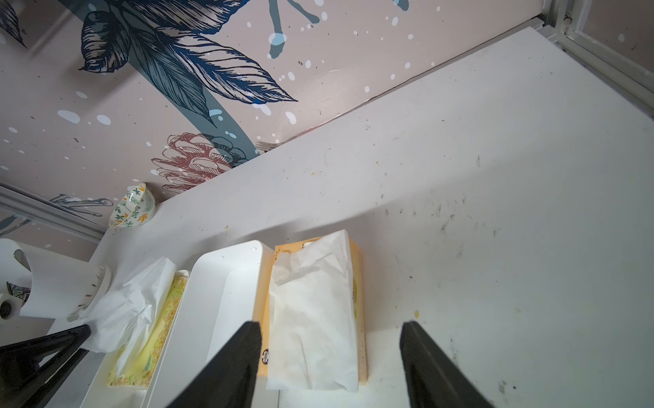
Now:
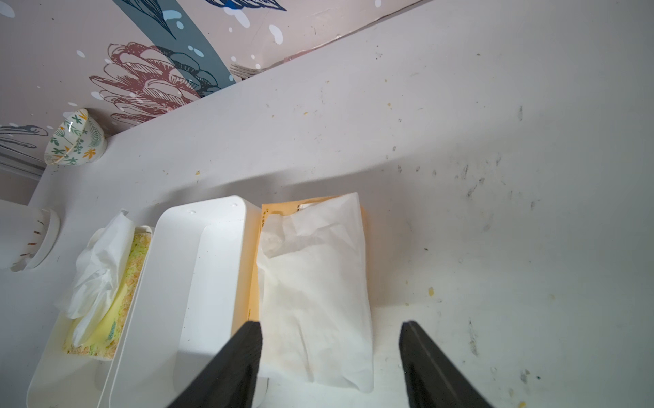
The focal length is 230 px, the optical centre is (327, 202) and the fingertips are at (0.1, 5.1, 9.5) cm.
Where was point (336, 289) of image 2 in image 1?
[329, 306]
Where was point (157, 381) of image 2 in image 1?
out of view
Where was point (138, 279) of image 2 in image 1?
[174, 316]
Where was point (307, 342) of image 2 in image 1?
[307, 354]
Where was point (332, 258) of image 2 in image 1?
[326, 281]
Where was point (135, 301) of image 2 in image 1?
[170, 334]
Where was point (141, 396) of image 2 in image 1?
out of view
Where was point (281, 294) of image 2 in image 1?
[287, 315]
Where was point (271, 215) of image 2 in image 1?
[282, 253]
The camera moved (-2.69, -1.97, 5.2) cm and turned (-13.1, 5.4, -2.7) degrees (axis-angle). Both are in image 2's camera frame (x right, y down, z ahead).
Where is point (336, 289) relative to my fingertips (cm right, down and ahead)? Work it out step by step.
In image 1: (329, 306)
Lens distortion: small
With the camera's turn undone = (329, 306) rotated by (13.1, -5.4, 2.7) degrees = (304, 247)
Parallax in y = 247 − 289 = -42 px
Pixels from centre = 247 − 202 = 45 px
Depth = (focal length × move down − pixels from centre × move ahead) / parallax = (230 × (-1.97) − 45 × 5.2) / (-42) = (-453.1 − 234) / (-42) = -687.1 / (-42) = 16.4 cm
Right of the camera ≈ 0.6 cm
Down from the camera ≈ 5.9 cm
From the fingertips = (right, down, depth) − fingertips = (0.6, 5.9, 16.4) − (0.1, 5.1, 9.5) = (0.5, 0.8, 6.9) cm
If I closed now, would that point be between the fingertips? no
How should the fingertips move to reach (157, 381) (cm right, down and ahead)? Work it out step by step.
In image 1: out of view, so can't triangulate
Depth ≈ 24.3 cm
Right of the camera ≈ -18.2 cm
Down from the camera ≈ 17.8 cm
From the fingertips = (right, down, depth) − fingertips = (-18.2, 17.8, 24.3) − (0.1, 5.1, 9.5) = (-18.3, 12.7, 14.8) cm
If I closed now, would that point be between the fingertips? no
